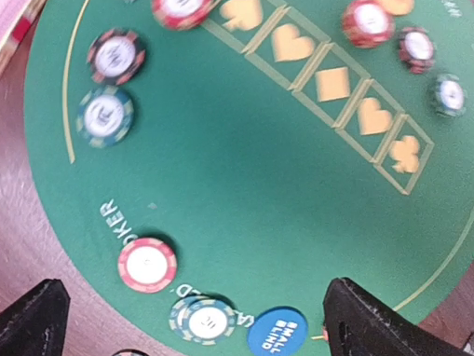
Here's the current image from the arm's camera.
**From the camera's view, to sweep the blue button at pixel <277, 333> away from the gripper, do you sweep to the left?**
No.

**Tapping the red chip at pixel <146, 263> on its left edge sends it which way, away from the centre or toward the centre of the image?**
Toward the centre.

**After a horizontal flip of the picture, which one should I tell a viewer is the rightmost, the blue button at pixel <277, 333> or the red chip at pixel <146, 263>?**
The red chip.

